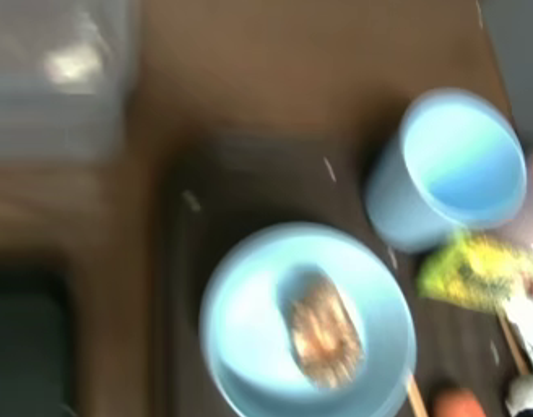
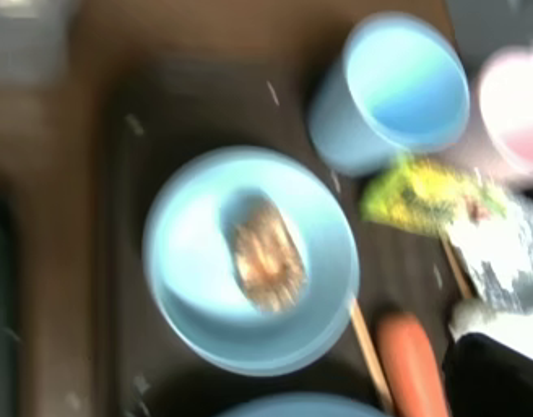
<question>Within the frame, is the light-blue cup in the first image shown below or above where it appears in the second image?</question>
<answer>below</answer>
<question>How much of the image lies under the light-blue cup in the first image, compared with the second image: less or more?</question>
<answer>less</answer>
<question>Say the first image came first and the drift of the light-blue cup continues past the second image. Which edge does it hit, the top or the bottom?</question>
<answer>the top</answer>
